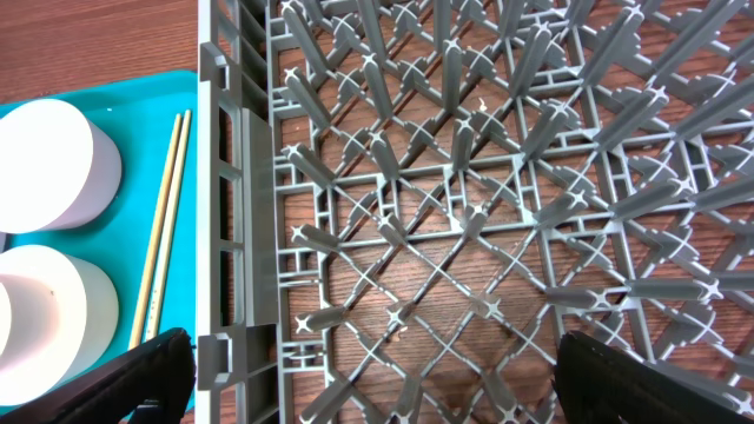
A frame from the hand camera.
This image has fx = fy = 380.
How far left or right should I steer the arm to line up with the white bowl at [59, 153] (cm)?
That's 26.8 cm left.

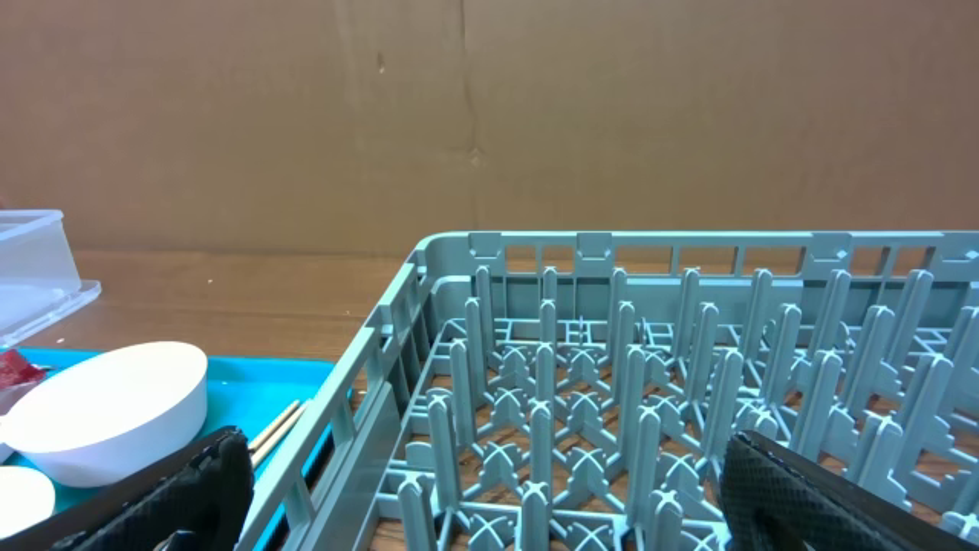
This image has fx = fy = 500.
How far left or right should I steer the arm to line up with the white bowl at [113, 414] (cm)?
That's 28.0 cm left.

